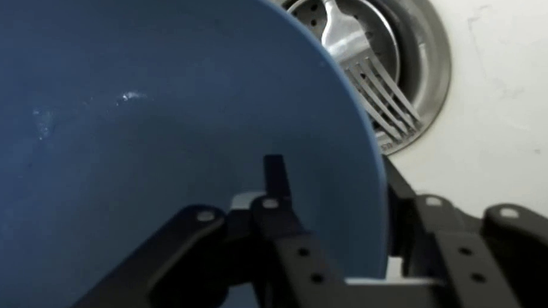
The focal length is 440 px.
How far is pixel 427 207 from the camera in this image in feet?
0.422

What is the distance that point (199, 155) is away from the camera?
19.4 centimetres

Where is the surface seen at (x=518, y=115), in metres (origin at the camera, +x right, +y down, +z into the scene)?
(0.125, -0.020, 0.233)

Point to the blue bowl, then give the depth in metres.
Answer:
(70, 123), 0.177 metres

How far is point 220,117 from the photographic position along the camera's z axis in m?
0.186

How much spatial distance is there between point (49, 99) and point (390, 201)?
0.434ft

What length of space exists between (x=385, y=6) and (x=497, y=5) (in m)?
0.060

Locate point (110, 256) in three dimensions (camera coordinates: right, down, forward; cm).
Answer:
(-7.0, 4.4, 18.6)

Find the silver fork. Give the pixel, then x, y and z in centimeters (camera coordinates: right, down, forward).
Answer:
(349, 42), at (4.0, -6.0, 23.5)

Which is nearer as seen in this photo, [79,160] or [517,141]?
[79,160]

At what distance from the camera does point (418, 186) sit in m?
0.225

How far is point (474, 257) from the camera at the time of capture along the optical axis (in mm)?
99

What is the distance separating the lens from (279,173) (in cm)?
14.9

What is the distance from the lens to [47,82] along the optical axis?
0.531 feet

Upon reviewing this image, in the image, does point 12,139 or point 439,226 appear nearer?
point 439,226

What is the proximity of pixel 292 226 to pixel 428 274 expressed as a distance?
0.109 feet

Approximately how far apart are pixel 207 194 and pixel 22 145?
0.078 metres

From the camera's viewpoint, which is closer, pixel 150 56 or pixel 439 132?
pixel 150 56

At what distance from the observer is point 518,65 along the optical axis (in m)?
0.238
